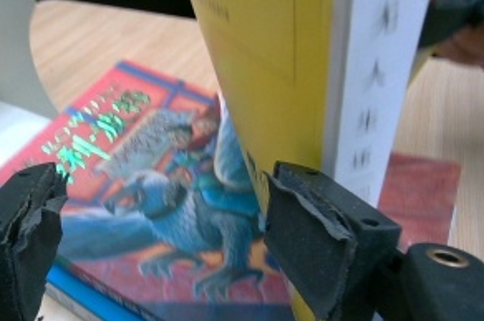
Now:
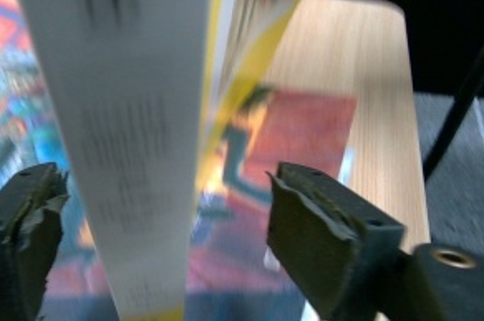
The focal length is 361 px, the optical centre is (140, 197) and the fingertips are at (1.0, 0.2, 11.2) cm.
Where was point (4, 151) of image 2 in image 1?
[178, 193]
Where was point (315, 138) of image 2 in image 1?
[426, 196]
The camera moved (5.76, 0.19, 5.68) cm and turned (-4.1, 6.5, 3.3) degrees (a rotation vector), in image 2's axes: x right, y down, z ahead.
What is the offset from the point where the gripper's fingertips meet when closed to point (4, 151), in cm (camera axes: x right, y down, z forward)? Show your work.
Match in image 1: (178, 193)
Lens distortion: small
Without the rotation = (178, 193) rotated by (4.1, -6.5, -3.3) degrees = (136, 166)
Parallax in x = 136 - 4 = 132 px
Pixels from centre = 136 - 140 = -4 px
Depth = (focal length × move right - pixels from centre × move ahead) / parallax = (361 × 5.76 - (-4) × 5.68) / 132 = (2079.36 - (-22.72)) / 132 = 2102.08 / 132 = 15.9 cm
Right of the camera = (x - centre x) × depth / focal length = (4 - 140) × 15.9 / 361 = -6.0 cm
Down from the camera = (y - centre y) × depth / focal length = (151 - 197) × 15.9 / 361 = -2.0 cm
Offset = (right, down, depth) - fingertips = (-6.0, -2.0, 15.9) - (1.0, 0.2, 11.2) = (-7.0, -2.2, 4.7) cm
Between the fingers? no
